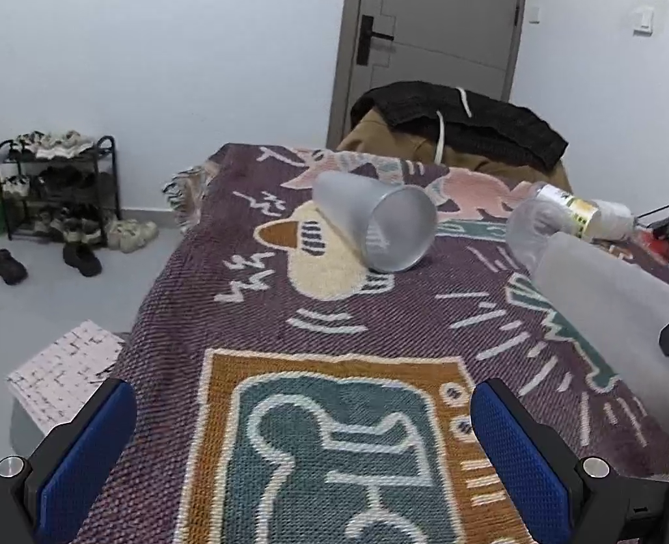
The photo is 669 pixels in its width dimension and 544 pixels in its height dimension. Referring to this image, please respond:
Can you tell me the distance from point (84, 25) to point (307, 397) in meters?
1.950

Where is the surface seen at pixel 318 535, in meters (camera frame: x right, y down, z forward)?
(-0.005, 0.124, 0.159)

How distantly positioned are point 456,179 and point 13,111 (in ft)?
6.862

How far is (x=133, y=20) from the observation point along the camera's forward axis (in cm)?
134.8

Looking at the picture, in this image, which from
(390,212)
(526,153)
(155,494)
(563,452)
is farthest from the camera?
(526,153)

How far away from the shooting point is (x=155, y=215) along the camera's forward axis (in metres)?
1.863

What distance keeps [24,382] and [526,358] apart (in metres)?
0.717

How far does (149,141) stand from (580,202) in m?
1.756

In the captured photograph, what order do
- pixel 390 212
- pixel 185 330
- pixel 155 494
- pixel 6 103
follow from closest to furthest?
pixel 155 494 → pixel 185 330 → pixel 390 212 → pixel 6 103

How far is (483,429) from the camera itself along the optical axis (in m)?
0.103

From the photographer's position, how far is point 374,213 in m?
0.351

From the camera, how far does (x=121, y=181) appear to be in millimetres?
1737

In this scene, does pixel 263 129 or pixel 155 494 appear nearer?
pixel 155 494

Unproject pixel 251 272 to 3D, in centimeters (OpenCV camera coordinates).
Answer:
(-7.1, 0.0, 34.0)

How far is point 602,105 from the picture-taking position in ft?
3.664

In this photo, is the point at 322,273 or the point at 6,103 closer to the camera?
the point at 322,273

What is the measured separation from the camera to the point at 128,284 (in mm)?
1476

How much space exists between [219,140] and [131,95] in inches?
18.97

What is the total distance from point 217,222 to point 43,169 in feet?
5.676

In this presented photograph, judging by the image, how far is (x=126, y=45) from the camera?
1405mm

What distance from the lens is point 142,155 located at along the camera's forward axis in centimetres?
169.1

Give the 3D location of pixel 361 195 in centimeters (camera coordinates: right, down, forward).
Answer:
(2.6, -7.1, 36.9)

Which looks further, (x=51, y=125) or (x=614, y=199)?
(x=51, y=125)
